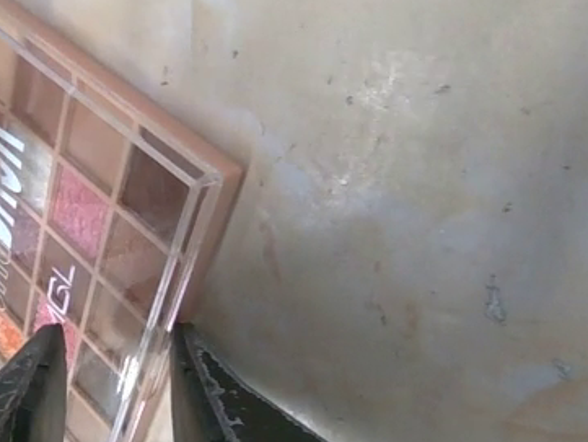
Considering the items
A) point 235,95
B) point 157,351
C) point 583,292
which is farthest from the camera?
point 157,351

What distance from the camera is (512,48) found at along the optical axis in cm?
9.6

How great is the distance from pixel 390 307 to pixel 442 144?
1.10 inches

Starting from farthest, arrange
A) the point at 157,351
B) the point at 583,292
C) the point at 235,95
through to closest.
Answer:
the point at 157,351, the point at 235,95, the point at 583,292

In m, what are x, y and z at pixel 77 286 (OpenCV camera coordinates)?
(-0.051, 0.015, 0.159)

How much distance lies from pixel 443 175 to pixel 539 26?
0.023m

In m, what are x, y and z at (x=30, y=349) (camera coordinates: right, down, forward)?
(-0.046, 0.023, 0.117)

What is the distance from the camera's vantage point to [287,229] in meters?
0.125

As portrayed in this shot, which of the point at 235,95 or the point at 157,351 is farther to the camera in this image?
the point at 157,351

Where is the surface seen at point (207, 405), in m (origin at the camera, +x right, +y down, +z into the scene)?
(-0.012, 0.025, 0.096)

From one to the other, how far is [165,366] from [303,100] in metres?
0.071

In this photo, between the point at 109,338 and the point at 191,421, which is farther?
the point at 109,338

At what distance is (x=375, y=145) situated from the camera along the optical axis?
0.111m

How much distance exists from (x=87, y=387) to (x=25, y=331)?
2.8 cm

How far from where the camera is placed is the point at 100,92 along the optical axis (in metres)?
0.138

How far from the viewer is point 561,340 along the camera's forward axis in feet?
0.338

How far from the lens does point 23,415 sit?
0.087 m

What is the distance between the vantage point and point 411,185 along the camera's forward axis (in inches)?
4.30

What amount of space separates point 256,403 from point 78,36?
3.41 inches

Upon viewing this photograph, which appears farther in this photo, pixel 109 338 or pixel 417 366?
pixel 109 338

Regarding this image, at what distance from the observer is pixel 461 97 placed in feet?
0.333

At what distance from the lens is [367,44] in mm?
107
